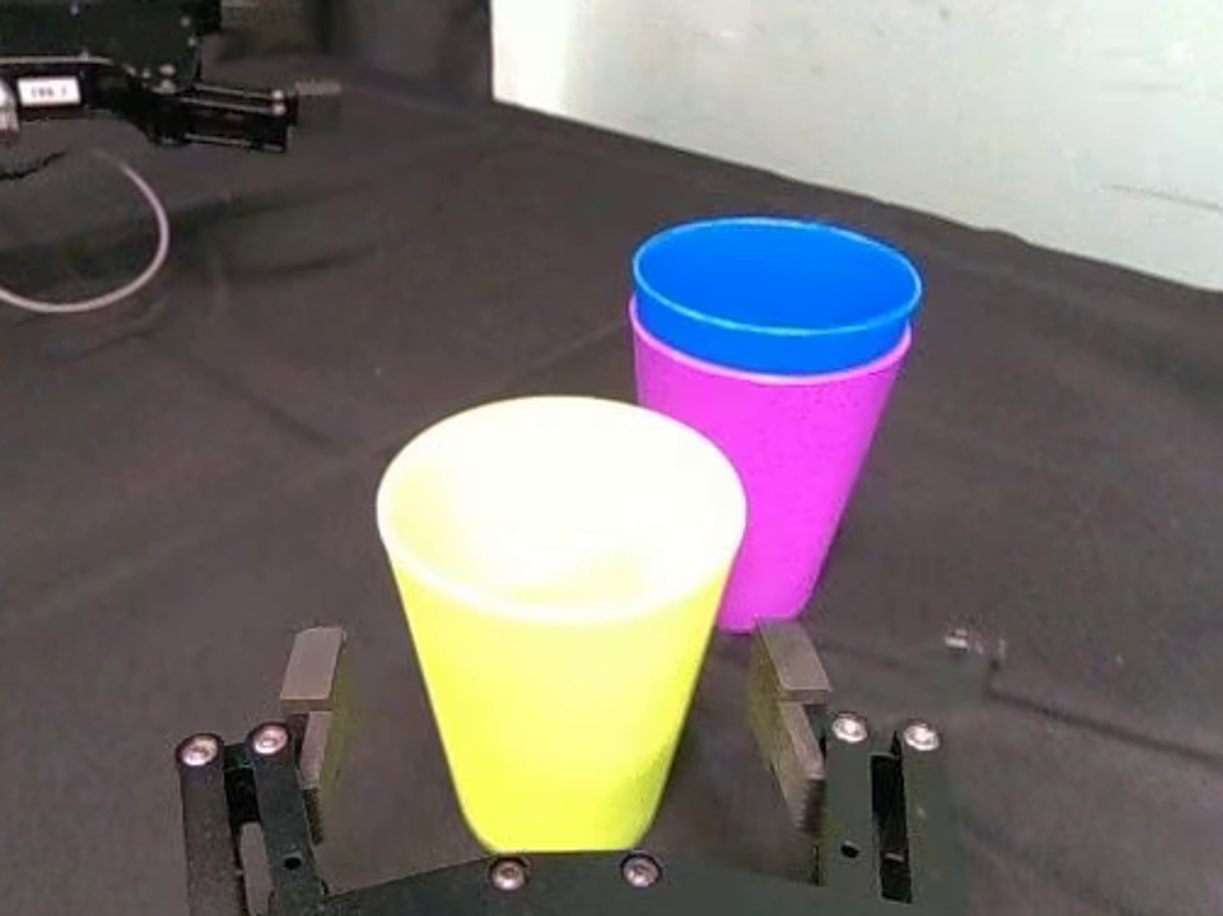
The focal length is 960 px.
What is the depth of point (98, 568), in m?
0.283
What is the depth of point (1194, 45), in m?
0.587
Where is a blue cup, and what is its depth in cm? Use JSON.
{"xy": [783, 298], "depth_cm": 24.6}
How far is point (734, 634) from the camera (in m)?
0.251
